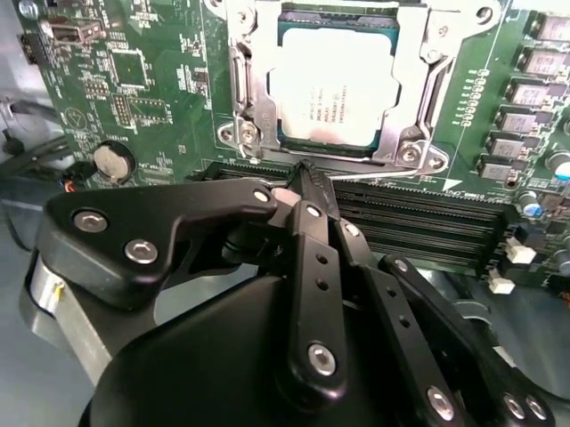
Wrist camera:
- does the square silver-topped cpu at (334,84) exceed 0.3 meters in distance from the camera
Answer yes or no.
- No.
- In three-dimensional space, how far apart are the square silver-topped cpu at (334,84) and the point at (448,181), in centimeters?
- 6.7 centimeters.
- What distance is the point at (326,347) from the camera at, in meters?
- 0.067 meters.
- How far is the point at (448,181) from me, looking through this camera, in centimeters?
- 15.5 centimeters.
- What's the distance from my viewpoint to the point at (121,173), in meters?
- 0.191 meters.
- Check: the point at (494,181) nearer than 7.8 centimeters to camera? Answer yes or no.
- No.
